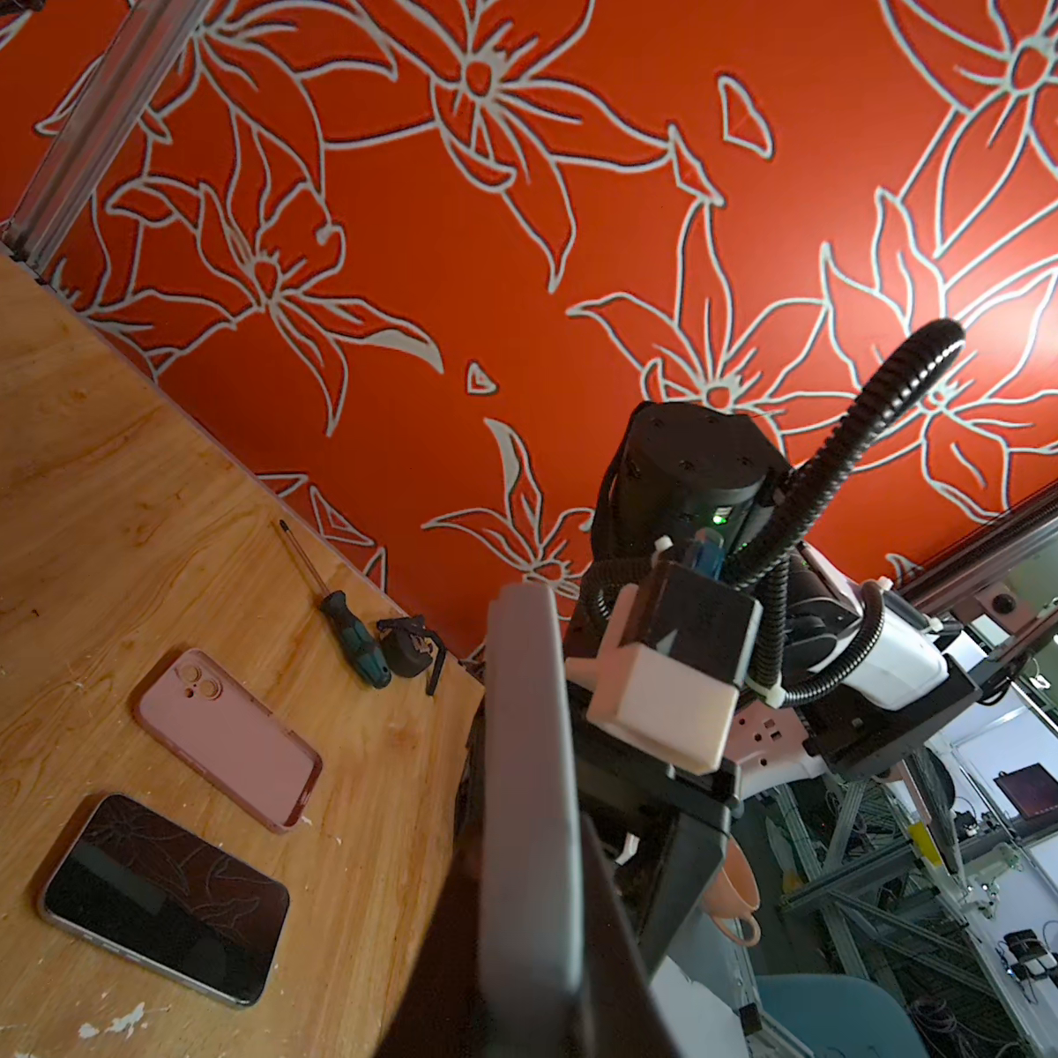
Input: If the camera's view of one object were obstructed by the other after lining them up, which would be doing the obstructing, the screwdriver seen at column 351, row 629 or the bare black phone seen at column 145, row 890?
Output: the bare black phone
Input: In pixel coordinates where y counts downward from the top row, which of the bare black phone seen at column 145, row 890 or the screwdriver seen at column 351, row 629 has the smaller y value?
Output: the screwdriver
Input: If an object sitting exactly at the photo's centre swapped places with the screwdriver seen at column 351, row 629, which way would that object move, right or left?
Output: left
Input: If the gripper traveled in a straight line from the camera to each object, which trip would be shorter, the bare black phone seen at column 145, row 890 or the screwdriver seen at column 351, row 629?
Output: the bare black phone
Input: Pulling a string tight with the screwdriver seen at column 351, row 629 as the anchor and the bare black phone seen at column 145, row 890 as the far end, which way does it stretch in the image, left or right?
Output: left
